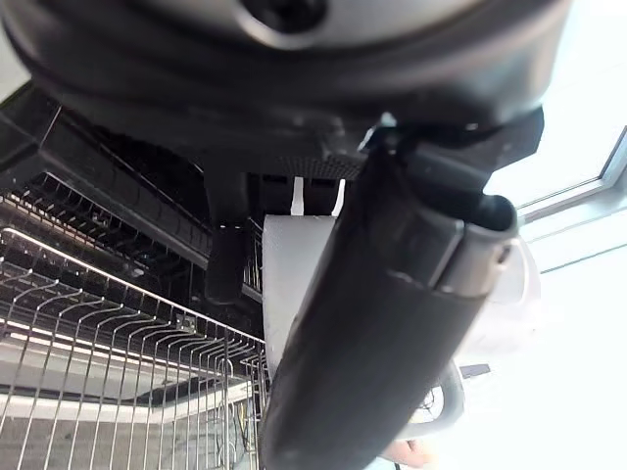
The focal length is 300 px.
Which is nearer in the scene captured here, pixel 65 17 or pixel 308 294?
pixel 65 17

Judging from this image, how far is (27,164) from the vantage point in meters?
0.206

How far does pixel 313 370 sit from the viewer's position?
0.219ft

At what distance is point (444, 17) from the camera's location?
0.041 meters

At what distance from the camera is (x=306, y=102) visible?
49 mm

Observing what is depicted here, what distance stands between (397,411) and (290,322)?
0.052 m

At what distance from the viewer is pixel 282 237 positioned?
0.391ft

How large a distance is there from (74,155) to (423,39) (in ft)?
0.854

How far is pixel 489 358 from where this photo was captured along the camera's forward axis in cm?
13.4

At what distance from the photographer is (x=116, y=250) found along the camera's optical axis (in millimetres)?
321

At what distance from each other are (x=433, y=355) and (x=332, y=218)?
2.94 inches

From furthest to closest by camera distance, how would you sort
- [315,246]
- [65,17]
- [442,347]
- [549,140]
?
[549,140] → [315,246] → [442,347] → [65,17]

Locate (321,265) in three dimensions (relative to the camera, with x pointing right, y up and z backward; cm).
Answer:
(-0.1, -0.4, -6.7)

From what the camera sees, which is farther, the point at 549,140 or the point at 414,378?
the point at 549,140

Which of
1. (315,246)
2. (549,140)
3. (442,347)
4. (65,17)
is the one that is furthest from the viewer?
(549,140)

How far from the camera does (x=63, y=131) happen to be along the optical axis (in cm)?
20.1

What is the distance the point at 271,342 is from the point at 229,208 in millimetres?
57

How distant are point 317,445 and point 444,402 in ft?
0.253

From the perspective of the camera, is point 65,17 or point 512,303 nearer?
point 65,17

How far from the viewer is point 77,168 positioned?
0.708 ft

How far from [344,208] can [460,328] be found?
0.035 meters

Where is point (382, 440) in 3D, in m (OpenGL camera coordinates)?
(0.014, -0.048, -0.074)

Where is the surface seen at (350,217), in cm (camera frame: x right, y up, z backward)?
(0.5, 0.6, -6.0)
